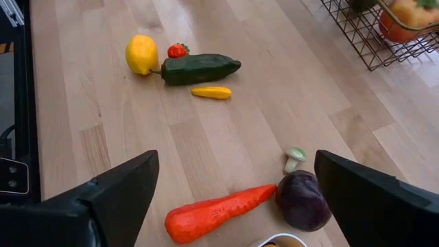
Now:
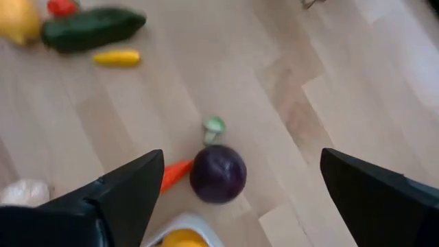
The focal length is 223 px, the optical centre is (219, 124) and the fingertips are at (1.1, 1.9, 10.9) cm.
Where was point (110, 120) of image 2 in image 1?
[200, 143]
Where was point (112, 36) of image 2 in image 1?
[211, 75]
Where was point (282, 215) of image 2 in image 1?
out of view
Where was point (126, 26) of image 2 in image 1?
[225, 68]
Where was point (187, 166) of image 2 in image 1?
[271, 189]
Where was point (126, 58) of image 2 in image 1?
[220, 94]
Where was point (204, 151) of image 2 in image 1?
[289, 175]
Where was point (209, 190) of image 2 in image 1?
[296, 212]
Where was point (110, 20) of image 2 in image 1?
[214, 63]
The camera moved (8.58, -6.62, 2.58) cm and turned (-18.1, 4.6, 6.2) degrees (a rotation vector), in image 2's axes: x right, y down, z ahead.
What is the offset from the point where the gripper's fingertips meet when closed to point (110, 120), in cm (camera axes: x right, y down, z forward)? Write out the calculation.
In image 1: (200, 143)
Lens distortion: small
With the camera's turn undone = (200, 143) rotated by (18.1, -4.6, -6.2) degrees = (179, 75)
Shift in x = 179 - 110 = 69 px
Pixels from centre = 179 - 219 = -40 px
Depth = (focal length × move right - pixels from centre × move ahead) / shift = (223 × 8.58 - (-40) × 2.58) / 69 = (1913.34 - (-103.2)) / 69 = 2016.54 / 69 = 29.2 cm
Right of the camera = (x - centre x) × depth / focal length = (110 - 219) × 29.2 / 223 = -14.3 cm
Down from the camera = (y - centre y) × depth / focal length = (120 - 124) × 29.2 / 223 = -0.5 cm
From the fingertips = (right, down, depth) - fingertips = (-14.3, -0.5, 29.2) - (1.1, 1.9, 10.9) = (-15.4, -2.4, 18.3) cm
Is that point where the fingertips would close? no
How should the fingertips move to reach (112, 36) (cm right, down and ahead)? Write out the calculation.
In image 1: (211, 75)
Lens distortion: small
With the camera's turn undone = (211, 75) rotated by (18.1, -4.6, -6.2) degrees = (180, -5)
Shift in x = 180 - 112 = 68 px
Pixels from centre = 180 - 219 = -39 px
Depth = (focal length × move right - pixels from centre × move ahead) / shift = (223 × 8.58 - (-39) × 2.58) / 68 = (1913.34 - (-100.62)) / 68 = 2013.96 / 68 = 29.6 cm
Right of the camera ≈ -14.4 cm
Down from the camera ≈ -11.8 cm
From the fingertips = (right, down, depth) - fingertips = (-14.4, -11.8, 29.6) - (1.1, 1.9, 10.9) = (-15.5, -13.7, 18.7) cm
Is that point where the fingertips would close? no
